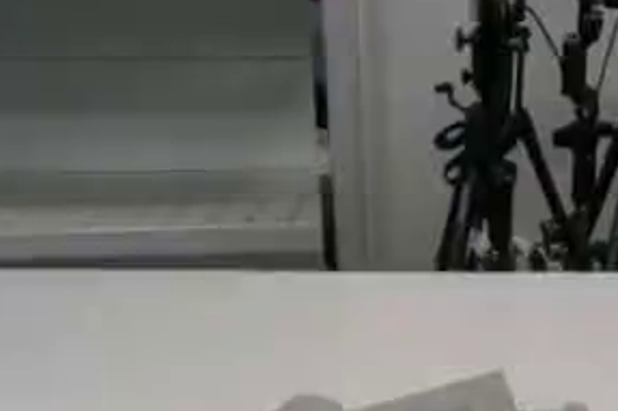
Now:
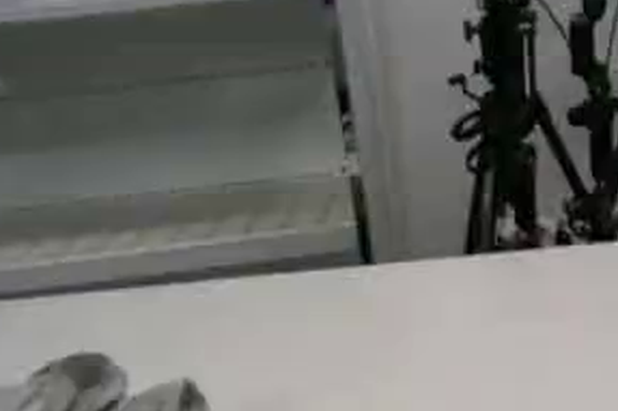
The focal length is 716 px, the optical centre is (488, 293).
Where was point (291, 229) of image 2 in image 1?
[257, 223]
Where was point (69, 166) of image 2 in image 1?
[37, 135]
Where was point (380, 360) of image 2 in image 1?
[311, 377]
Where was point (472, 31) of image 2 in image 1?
[464, 40]
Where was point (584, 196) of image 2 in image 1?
[563, 220]
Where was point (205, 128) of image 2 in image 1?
[182, 110]
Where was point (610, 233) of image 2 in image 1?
[586, 259]
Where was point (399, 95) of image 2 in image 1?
[386, 98]
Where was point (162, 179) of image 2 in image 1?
[132, 158]
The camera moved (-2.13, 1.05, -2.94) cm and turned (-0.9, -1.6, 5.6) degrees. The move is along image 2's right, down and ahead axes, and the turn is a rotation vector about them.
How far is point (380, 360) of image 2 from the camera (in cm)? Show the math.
Match in image 1: (311, 377)
Lens distortion: small
Without the rotation = (311, 377) rotated by (0.9, 1.6, -5.6) degrees = (341, 381)
Parallax in x = 341 - 380 = -39 px
Pixels from centre = 341 - 488 = -147 px
Depth = (focal length · move right - pixels from centre · move ahead) / parallax = (716 · (-2.13) - (-147) · (-2.94)) / (-39) = (-1525.08 - 432.18) / (-39) = -1957.26 / (-39) = 50.2 cm
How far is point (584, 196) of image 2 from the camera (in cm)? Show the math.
Match in image 1: (563, 220)
Lens distortion: small
Without the rotation = (563, 220) rotated by (0.9, 1.6, -5.6) degrees = (575, 200)
Parallax in x = 575 - 584 = -9 px, too small to triangulate
Estimated depth ≈ 120.4 cm
